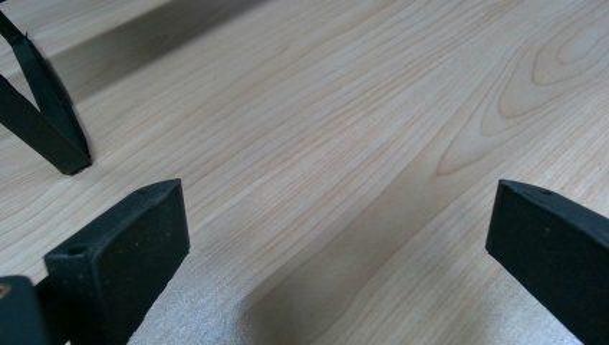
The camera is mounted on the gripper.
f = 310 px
distance camera to the spot at (x=292, y=265) (inches)	8.0
distance camera to the spot at (x=239, y=285) (inches)	7.9
distance camera to the spot at (x=424, y=53) (inches)	12.4
distance camera to the spot at (x=214, y=249) (inches)	8.6
